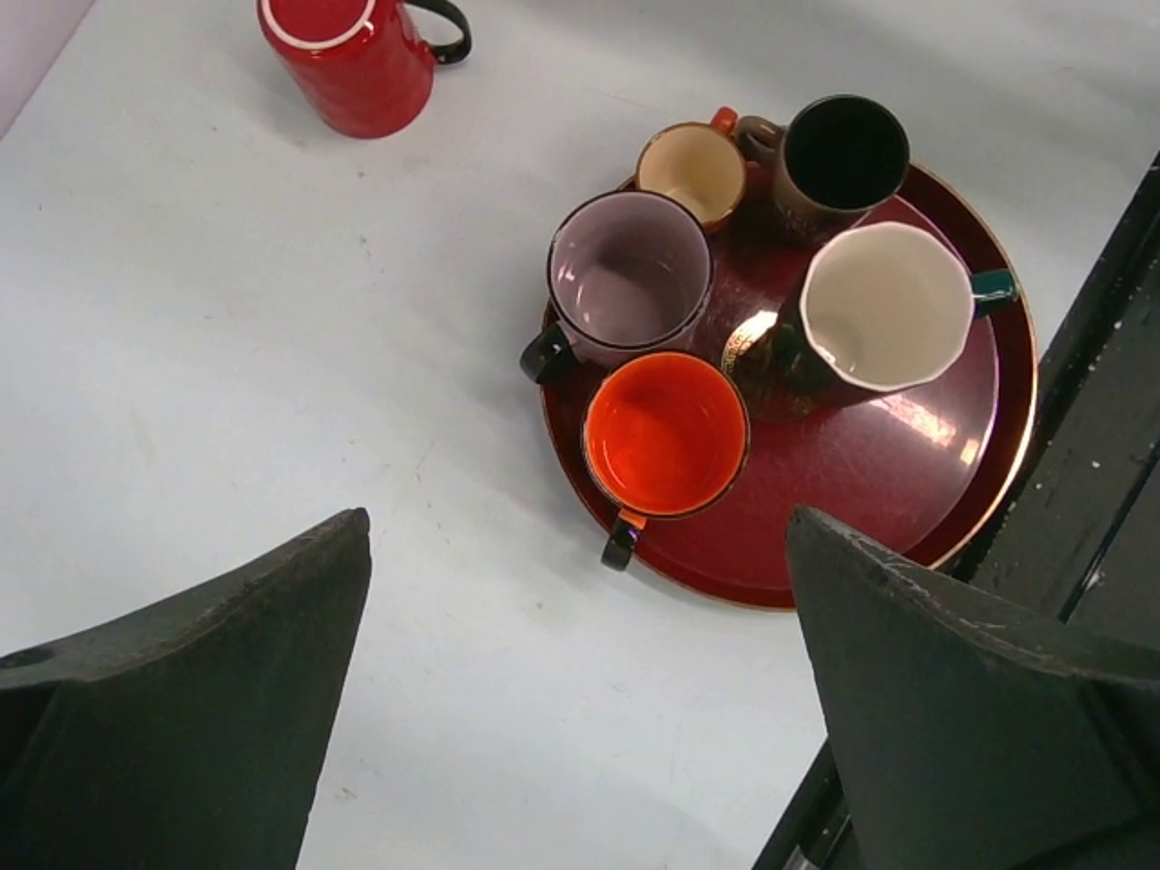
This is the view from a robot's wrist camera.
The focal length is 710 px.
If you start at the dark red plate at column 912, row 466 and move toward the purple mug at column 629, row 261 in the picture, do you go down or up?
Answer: Up.
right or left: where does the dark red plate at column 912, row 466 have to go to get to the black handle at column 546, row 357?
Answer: Left.
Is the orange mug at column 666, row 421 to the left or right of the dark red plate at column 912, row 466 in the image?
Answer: Left.
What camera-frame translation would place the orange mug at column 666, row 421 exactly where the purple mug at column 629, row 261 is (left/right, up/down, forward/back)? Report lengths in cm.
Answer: Left: 2.2 centimetres, up: 10.3 centimetres and forward: 0.6 centimetres.
